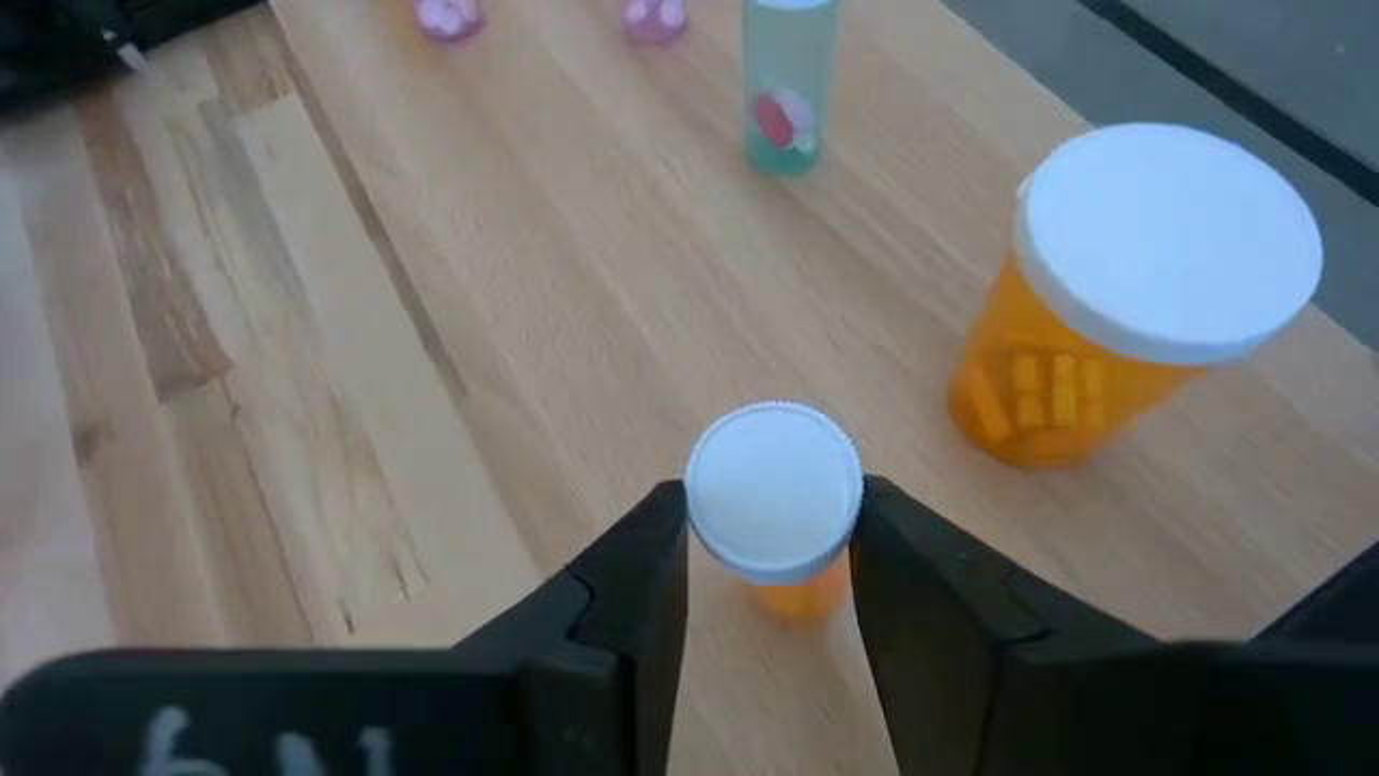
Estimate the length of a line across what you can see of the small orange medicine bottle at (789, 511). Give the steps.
Real span: about 2.4 cm
Opposite edges: (688, 496), (855, 522)
Span in pixels = sqrt((855 - 688)^2 + (522 - 496)^2) = 169 px
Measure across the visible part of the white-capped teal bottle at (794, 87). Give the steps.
Real span: about 2.2 cm
Opposite edges: (746, 87), (828, 87)
Span in pixels = 828 - 746 = 82 px
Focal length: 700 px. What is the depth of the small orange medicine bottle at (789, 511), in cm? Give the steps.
Distance from the camera = focal length * real span / span in pixels = 700 * 2.4 / 169 = 9.9 cm
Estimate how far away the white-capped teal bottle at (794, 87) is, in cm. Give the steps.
Distance from the camera = focal length * real span / span in pixels = 700 * 2.2 / 82 = 18.8 cm
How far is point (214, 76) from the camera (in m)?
0.464
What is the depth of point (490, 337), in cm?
18.6
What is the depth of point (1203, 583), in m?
0.146
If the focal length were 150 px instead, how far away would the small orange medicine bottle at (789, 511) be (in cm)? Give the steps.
Distance from the camera = focal length * real span / span in pixels = 150 * 2.4 / 169 = 2.1 cm
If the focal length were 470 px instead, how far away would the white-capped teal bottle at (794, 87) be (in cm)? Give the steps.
Distance from the camera = focal length * real span / span in pixels = 470 * 2.2 / 82 = 12.6 cm
